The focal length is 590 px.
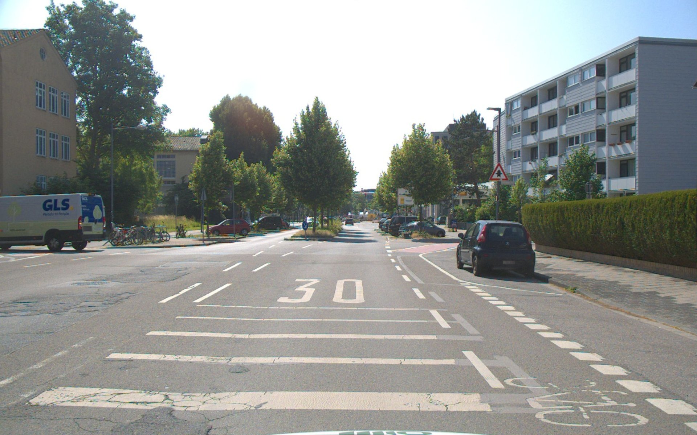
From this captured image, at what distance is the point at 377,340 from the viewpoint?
7309 mm

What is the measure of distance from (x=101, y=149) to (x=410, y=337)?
2060 inches

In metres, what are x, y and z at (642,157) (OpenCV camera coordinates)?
(21.91, -4.11, 44.64)

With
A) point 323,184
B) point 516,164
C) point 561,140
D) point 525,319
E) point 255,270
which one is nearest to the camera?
point 525,319

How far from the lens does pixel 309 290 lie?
482 inches

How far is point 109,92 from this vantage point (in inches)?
2076

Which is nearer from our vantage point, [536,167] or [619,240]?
[619,240]

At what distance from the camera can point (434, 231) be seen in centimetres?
4642

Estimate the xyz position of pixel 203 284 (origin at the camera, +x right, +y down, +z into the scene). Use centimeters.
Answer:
(-338, 150, 1313)

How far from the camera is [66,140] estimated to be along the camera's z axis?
5096 cm

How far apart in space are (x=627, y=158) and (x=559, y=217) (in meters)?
30.5

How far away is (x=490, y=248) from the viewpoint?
15.6 meters

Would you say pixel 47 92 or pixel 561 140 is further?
pixel 561 140

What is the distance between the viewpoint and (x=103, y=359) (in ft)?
20.4

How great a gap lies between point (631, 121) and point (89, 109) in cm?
4766

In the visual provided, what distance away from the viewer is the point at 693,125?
45358mm

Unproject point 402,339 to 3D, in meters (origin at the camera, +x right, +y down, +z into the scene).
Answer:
(0.61, 1.52, 7.40)

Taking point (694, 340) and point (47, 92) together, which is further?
point (47, 92)

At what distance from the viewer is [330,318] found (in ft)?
29.2

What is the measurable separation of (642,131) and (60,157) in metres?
47.2

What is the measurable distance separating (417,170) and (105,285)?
30734mm

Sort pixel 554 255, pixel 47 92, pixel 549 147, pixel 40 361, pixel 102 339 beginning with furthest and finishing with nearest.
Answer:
1. pixel 549 147
2. pixel 47 92
3. pixel 554 255
4. pixel 102 339
5. pixel 40 361

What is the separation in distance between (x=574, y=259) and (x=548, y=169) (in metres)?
41.5
